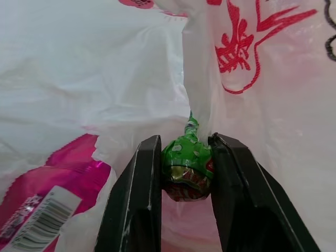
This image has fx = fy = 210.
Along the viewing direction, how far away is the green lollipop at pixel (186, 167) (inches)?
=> approximately 3.0 in
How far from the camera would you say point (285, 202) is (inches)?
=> approximately 2.5 in
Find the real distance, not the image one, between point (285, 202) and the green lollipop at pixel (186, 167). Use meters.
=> approximately 0.034 m
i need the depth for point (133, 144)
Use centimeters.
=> approximately 11.2 cm
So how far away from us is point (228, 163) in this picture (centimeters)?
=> approximately 7.1 cm
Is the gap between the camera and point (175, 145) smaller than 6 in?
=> yes
